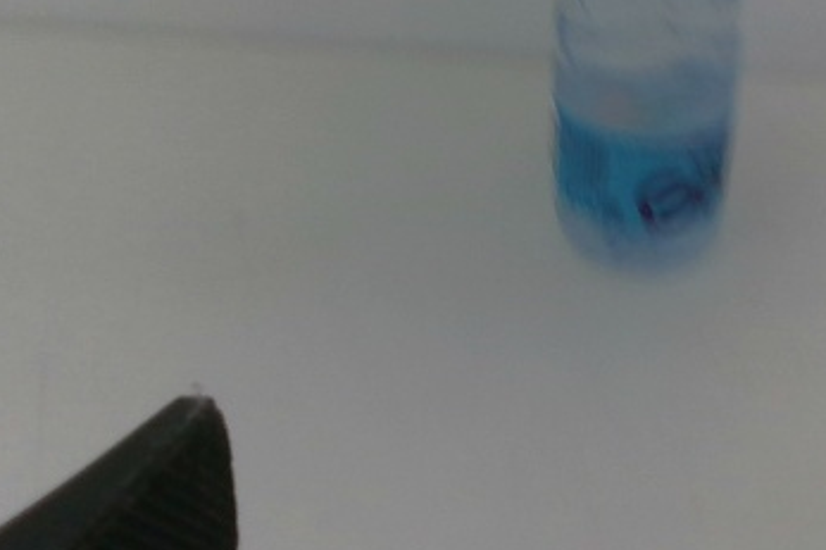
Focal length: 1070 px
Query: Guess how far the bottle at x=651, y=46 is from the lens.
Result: About 35.9 cm.
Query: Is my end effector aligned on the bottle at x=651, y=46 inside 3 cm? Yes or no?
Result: No.
